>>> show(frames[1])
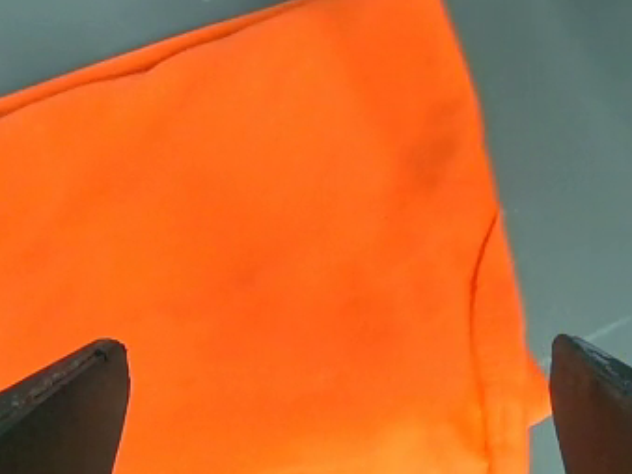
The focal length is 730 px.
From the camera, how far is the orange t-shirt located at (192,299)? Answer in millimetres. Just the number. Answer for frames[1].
228
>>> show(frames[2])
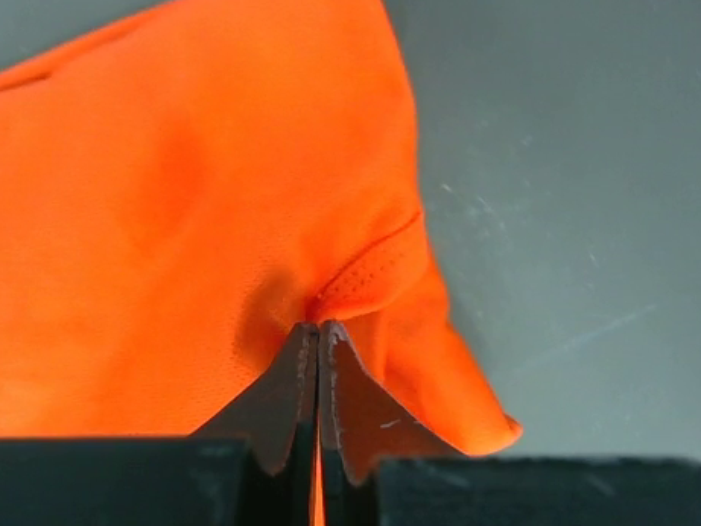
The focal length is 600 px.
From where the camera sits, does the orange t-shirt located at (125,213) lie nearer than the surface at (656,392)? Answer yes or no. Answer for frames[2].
Yes
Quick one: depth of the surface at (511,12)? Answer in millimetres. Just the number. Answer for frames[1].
254
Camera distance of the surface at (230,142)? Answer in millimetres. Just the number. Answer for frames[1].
225
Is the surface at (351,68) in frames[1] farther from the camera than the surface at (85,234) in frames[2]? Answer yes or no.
Yes
